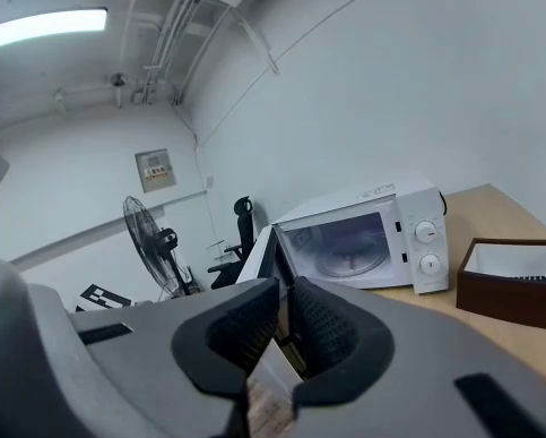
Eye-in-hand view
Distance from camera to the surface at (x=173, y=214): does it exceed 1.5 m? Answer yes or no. yes
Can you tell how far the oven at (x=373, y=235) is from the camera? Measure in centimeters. 60.5
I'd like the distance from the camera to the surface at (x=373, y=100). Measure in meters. 0.827
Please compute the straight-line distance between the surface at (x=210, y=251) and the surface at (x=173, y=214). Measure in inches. 30.8
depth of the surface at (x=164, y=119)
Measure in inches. 87.1
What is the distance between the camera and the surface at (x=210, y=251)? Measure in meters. 2.605
